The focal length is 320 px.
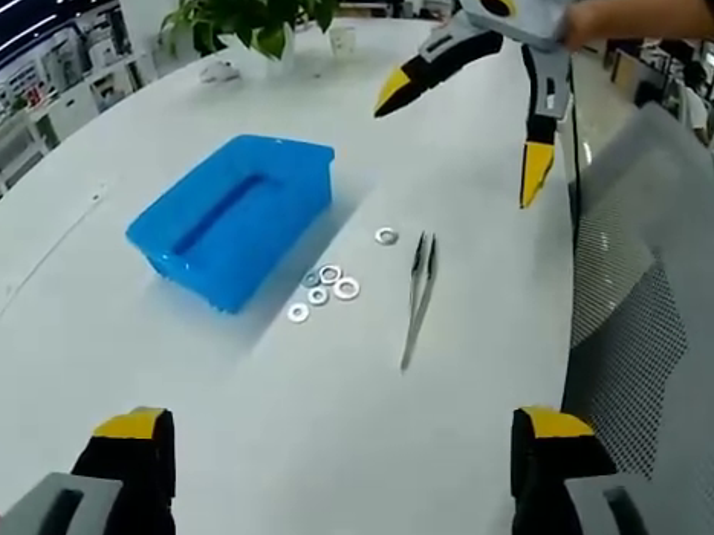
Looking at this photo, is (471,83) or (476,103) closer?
(476,103)

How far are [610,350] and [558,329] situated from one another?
5.6 centimetres

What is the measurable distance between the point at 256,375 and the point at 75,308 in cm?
22.0

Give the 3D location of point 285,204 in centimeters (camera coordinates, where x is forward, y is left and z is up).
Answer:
(24.1, 5.5, 4.9)

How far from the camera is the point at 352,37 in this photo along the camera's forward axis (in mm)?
646

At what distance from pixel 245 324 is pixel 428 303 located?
13.6cm

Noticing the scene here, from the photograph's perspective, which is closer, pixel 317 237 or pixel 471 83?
pixel 317 237

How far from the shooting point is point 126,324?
0.223 m

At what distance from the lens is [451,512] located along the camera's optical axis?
5.46 inches

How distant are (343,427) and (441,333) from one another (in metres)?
0.092

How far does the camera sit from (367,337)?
21.7 cm

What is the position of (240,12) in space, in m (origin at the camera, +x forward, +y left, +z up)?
(0.427, 0.206, 0.470)

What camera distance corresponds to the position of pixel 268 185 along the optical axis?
0.330 meters

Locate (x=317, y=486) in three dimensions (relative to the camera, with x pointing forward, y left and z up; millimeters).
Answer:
(153, 21, -125)

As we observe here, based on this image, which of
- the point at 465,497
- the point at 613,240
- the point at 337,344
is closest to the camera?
the point at 465,497

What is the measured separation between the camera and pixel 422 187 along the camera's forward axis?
1.061 ft

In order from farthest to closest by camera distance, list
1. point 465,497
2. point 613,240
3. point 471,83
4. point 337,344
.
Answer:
1. point 471,83
2. point 613,240
3. point 337,344
4. point 465,497

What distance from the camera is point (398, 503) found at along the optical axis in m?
0.145

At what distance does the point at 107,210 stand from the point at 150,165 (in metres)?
0.102

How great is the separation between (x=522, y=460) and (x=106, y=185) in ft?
1.834

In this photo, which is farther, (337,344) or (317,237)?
(317,237)

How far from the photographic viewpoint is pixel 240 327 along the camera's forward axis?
22.3 centimetres

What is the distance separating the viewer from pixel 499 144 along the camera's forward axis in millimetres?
387
